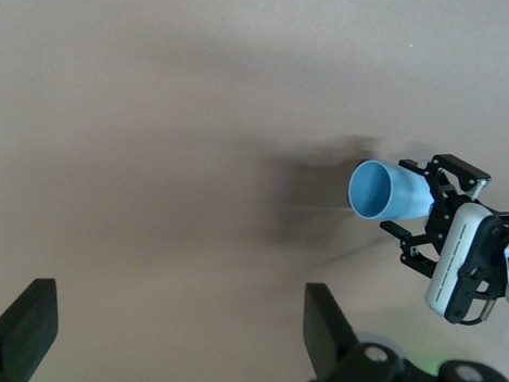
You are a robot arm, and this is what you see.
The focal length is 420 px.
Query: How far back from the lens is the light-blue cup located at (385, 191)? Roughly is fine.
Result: 53 cm.
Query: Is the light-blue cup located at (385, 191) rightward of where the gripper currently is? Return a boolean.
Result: True
